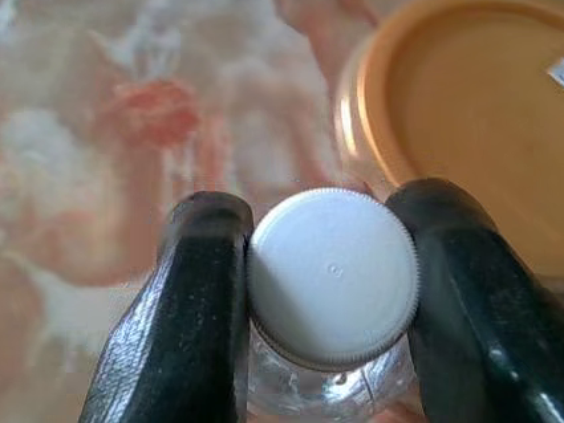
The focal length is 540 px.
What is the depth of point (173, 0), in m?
0.282
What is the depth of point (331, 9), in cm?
29.0
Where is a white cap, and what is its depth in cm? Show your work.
Position in the image: (333, 257)
Endpoints: (333, 188), (333, 369)
Span in pixels = 369 - 188 = 181 px
Actual span ≈ 2.8 cm
Depth = focal length × actual span / span in pixels = 540 × 2.8 / 181 = 8.4 cm
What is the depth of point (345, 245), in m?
0.082
